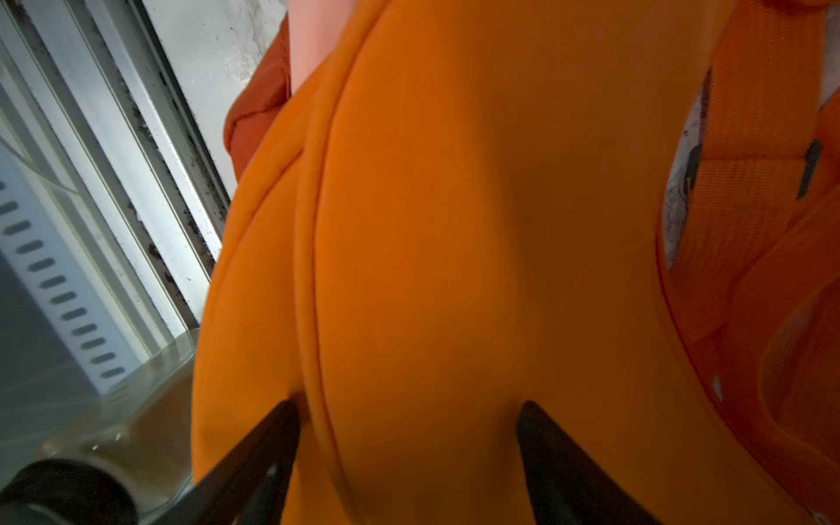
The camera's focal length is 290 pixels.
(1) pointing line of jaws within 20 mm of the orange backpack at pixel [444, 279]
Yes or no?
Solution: no
